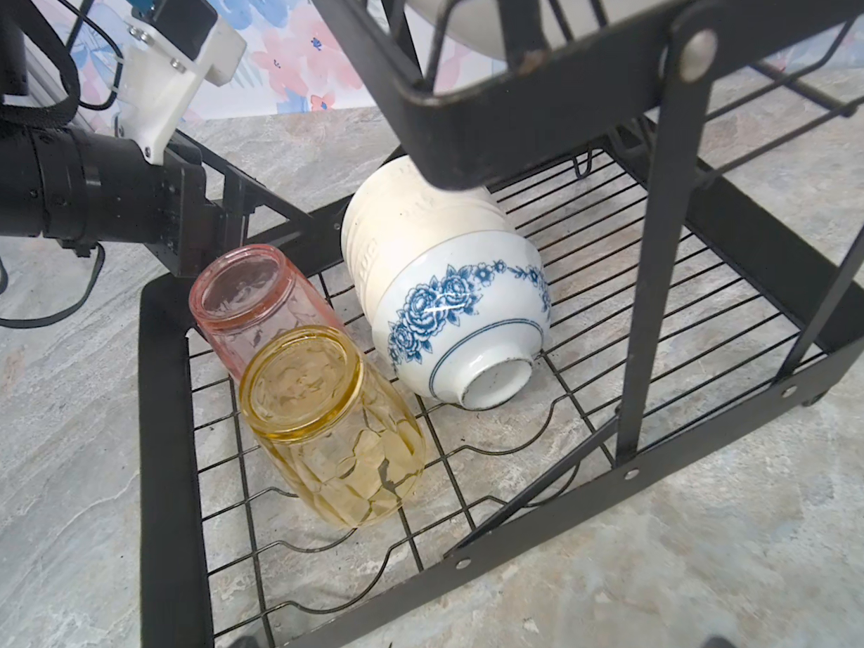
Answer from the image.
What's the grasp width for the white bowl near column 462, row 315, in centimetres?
9.4 cm
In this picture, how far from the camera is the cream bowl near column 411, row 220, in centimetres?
27.1 cm
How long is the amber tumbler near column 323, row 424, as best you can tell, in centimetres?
11.6 cm
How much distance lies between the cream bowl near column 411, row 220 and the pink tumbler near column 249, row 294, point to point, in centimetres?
10.1 cm
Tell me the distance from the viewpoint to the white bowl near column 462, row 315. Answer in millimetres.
258 mm
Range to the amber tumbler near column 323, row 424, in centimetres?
22.6 cm
